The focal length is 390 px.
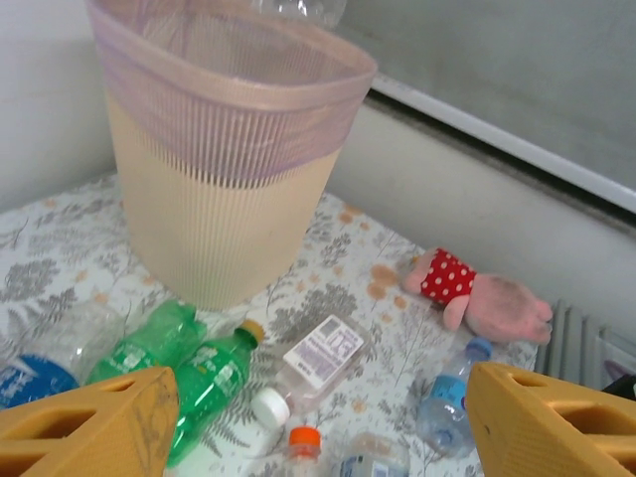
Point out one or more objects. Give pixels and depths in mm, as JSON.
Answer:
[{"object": "pink liner", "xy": [229, 129], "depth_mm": 316}, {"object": "pink plush toy", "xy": [477, 298], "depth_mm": 557}]

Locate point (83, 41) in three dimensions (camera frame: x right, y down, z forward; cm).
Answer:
(-32.5, -28.0, 54.8)

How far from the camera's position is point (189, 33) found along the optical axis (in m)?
0.470

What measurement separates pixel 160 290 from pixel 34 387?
0.618 ft

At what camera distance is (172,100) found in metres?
0.312

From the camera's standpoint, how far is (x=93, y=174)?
676mm

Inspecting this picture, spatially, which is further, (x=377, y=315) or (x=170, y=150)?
(x=377, y=315)

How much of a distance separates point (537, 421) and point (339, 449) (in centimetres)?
39.0

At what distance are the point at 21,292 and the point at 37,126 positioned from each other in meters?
0.256

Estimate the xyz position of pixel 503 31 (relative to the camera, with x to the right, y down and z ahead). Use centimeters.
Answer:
(29.1, -31.9, 59.5)

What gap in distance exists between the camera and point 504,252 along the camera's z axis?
0.770 m

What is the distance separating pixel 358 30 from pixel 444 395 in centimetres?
62.3

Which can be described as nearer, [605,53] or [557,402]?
[557,402]

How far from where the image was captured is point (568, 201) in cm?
66.4

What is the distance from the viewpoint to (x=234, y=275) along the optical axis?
0.456 meters

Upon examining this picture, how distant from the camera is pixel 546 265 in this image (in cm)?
73.3

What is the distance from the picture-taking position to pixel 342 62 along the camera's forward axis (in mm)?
462

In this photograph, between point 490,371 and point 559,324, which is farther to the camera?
point 559,324
